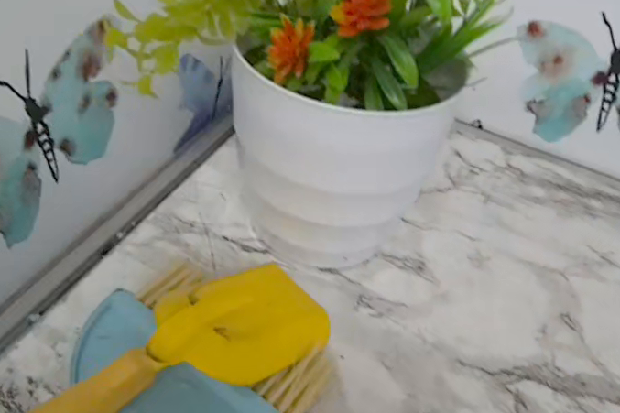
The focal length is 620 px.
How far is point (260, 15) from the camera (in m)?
0.300
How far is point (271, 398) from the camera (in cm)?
29.0
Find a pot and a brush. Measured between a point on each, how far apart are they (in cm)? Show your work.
Pot: at (330, 177), depth: about 30.8 cm
Brush: at (219, 334), depth: about 29.7 cm
Gap in the image plane: about 9.0 cm
Depth gap = 30.8 - 29.7 = 1.1 cm
Total distance = sqrt(gap in the image plane^2 + depth gap^2) = sqrt(9.0^2 + 1.1^2) = 9.1 cm
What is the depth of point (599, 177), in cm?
50.8
